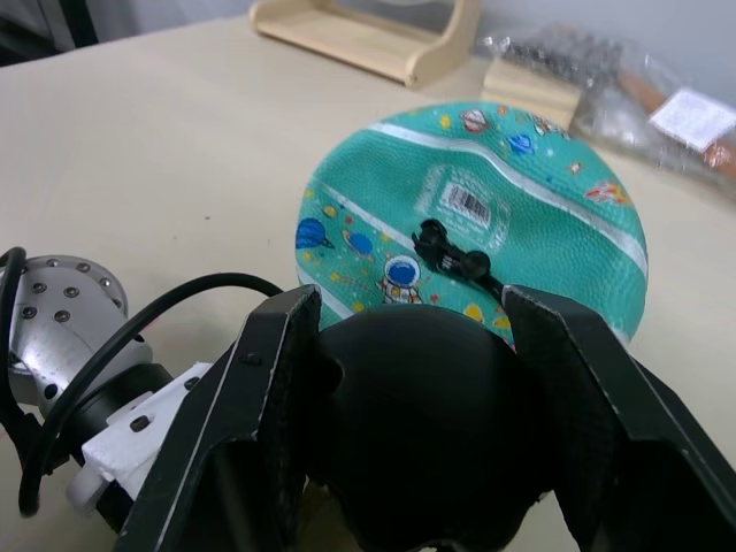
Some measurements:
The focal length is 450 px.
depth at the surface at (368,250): 245 millimeters
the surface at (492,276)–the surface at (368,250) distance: 68 millimeters
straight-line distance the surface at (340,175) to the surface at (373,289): 65 millimeters
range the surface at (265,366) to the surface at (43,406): 159 millimeters
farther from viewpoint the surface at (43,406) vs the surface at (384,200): The surface at (384,200)
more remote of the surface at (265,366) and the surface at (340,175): The surface at (340,175)
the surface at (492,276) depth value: 213 millimeters
